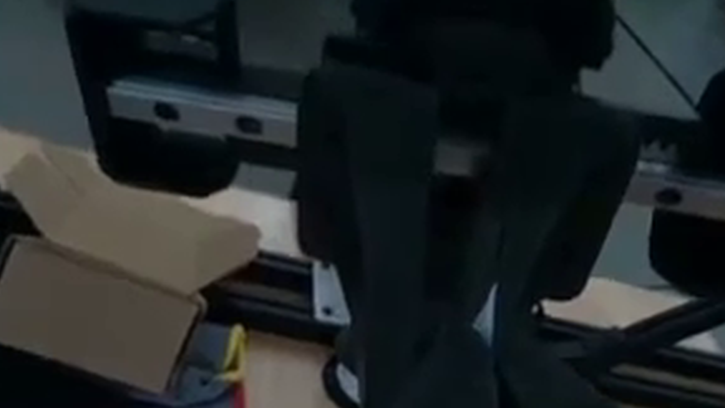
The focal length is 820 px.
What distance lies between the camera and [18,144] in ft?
2.285

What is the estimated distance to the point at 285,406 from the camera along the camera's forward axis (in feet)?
1.833

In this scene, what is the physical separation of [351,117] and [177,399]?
0.376 meters

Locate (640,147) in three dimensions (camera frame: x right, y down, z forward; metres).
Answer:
(0.061, -0.012, 0.176)

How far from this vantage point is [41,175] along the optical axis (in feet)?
1.906

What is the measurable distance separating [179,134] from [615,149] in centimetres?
11.4

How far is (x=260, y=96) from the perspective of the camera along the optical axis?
202 millimetres

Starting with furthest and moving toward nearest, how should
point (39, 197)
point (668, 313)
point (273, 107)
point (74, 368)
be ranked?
point (668, 313), point (39, 197), point (74, 368), point (273, 107)

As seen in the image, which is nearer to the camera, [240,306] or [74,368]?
[74,368]

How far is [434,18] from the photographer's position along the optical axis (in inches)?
7.78

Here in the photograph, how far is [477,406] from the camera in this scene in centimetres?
7.9

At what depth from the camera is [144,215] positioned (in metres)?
0.618

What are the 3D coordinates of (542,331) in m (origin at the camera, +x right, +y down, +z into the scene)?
(0.155, 0.109, 0.689)

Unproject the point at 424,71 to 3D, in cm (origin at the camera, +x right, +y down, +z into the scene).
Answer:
(1.5, -3.1, 19.4)

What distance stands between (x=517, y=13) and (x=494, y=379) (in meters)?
0.130

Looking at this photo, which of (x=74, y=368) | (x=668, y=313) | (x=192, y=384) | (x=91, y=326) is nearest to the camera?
(x=91, y=326)

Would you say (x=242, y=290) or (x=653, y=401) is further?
(x=653, y=401)

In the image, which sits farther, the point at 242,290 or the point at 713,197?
the point at 242,290

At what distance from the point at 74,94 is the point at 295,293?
173.4cm

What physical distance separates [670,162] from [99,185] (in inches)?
20.72

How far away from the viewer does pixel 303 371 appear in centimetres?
59.2

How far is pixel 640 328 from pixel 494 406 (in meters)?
0.613

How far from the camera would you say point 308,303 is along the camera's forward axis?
63.1 centimetres
